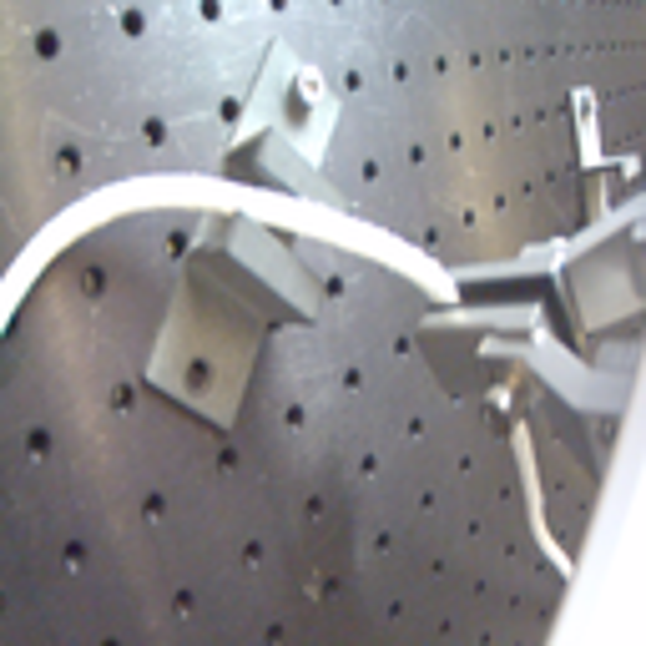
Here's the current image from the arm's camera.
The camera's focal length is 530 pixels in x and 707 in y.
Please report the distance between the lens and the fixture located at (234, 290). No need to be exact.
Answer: Roughly 0.14 m from the viewpoint.
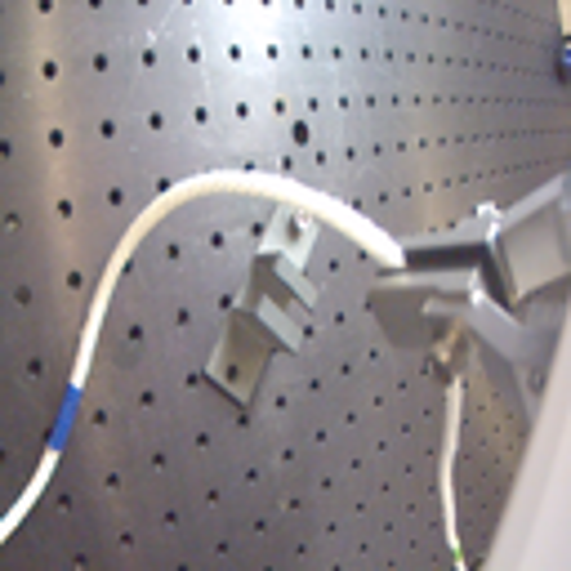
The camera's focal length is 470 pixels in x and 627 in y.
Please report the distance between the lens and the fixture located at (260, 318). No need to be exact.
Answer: Roughly 0.22 m from the viewpoint.
